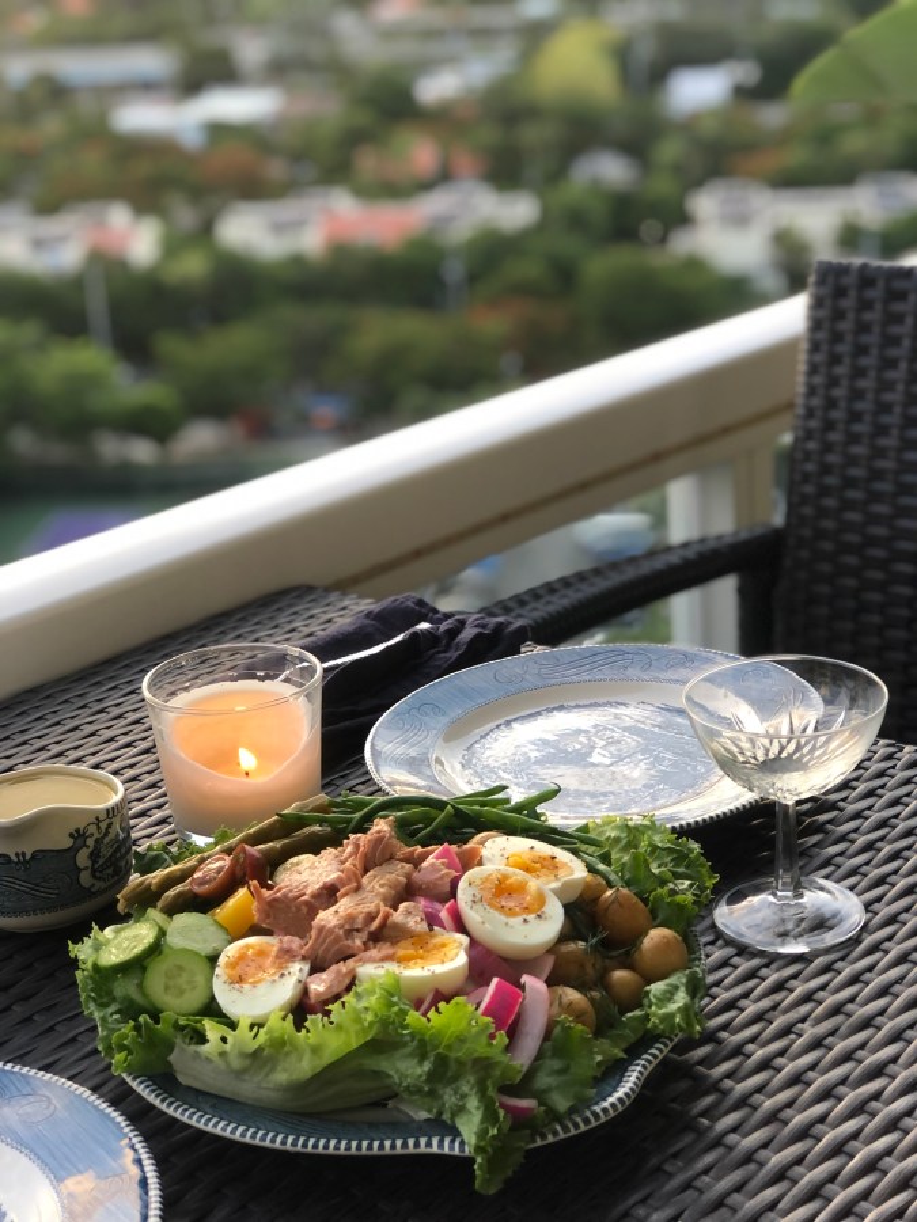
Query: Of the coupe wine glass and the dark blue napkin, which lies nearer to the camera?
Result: The coupe wine glass
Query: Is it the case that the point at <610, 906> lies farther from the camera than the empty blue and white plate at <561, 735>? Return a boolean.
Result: False
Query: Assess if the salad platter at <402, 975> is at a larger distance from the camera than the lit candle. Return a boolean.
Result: False
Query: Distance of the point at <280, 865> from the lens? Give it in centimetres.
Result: 110.9 centimetres
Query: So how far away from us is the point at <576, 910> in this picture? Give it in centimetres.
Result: 106.7 centimetres
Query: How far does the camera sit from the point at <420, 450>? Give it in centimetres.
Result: 181.8 centimetres
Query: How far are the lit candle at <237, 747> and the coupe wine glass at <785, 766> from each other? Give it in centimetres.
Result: 29.0 centimetres
